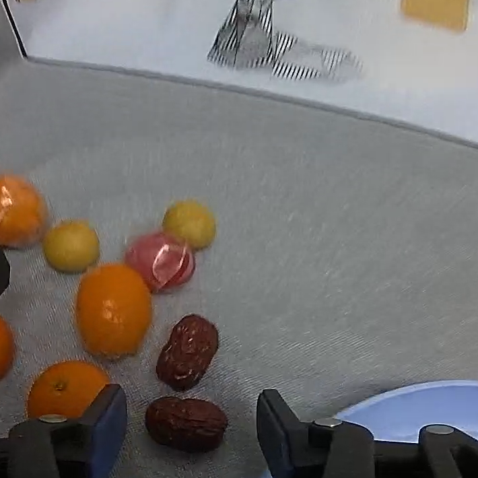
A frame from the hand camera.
For someone behind the camera facing the same way, is the oval orange fruit near 112,314 on their left-hand side?
Answer:
yes
To move the view from the wrinkled red date near 190,347 over to the oval orange fruit near 112,314, should the frame pan right or left?
Answer:
left
